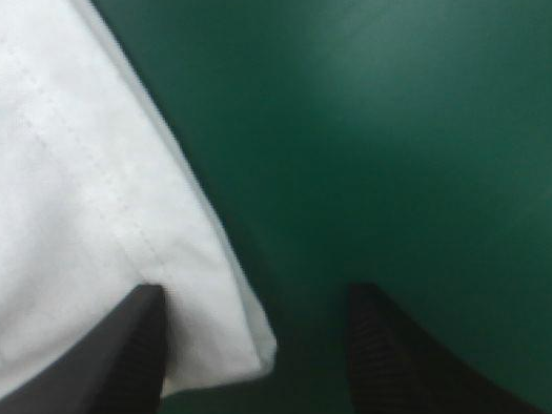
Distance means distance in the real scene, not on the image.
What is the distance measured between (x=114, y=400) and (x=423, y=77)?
82 millimetres

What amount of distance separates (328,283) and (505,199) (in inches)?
1.71

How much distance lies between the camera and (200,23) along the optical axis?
0.10m

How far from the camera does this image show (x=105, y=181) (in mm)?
111

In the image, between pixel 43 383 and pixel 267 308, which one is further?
pixel 267 308

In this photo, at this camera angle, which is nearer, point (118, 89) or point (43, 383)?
point (43, 383)

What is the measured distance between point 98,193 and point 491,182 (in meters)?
0.09

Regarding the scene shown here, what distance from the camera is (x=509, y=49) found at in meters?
0.10

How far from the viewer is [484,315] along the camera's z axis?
0.422ft

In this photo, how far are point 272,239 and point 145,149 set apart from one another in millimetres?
35

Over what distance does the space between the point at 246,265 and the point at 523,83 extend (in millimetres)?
70

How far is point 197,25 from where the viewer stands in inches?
3.94

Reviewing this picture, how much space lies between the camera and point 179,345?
127 mm

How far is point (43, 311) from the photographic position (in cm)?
12.4

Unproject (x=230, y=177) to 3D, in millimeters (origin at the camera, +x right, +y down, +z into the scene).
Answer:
(-10, -7, 113)

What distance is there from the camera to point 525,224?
4.72 inches

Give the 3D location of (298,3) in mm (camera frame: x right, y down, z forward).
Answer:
(4, -39, 99)

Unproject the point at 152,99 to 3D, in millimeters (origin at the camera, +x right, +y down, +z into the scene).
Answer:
(-25, -22, 106)

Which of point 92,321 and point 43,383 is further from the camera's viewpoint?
point 92,321

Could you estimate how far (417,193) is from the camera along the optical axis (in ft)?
0.38

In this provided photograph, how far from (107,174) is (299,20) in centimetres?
5.1
